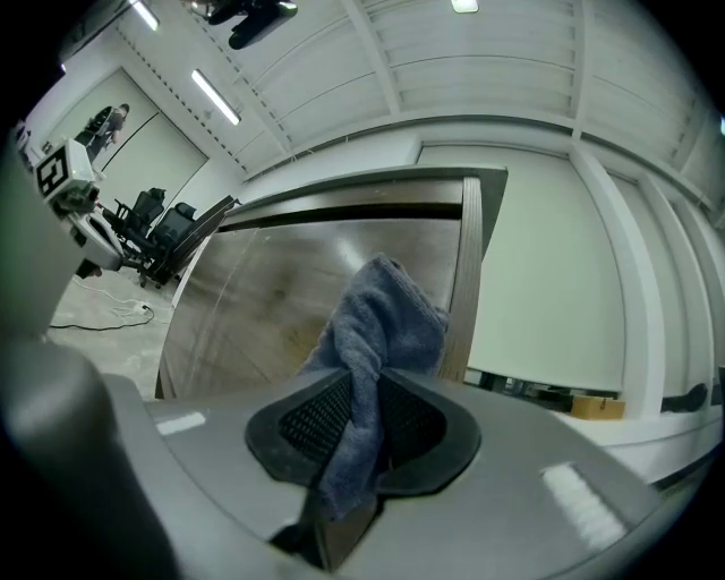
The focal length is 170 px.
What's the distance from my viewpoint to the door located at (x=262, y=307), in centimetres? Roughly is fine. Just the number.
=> 19
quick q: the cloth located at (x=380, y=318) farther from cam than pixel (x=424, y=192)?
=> nope
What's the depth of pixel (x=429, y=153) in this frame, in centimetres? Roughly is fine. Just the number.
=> 135
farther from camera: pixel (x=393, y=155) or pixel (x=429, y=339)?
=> pixel (x=393, y=155)
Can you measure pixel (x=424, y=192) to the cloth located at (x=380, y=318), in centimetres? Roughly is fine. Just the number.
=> 15
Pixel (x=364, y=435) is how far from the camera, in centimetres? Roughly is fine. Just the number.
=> 9
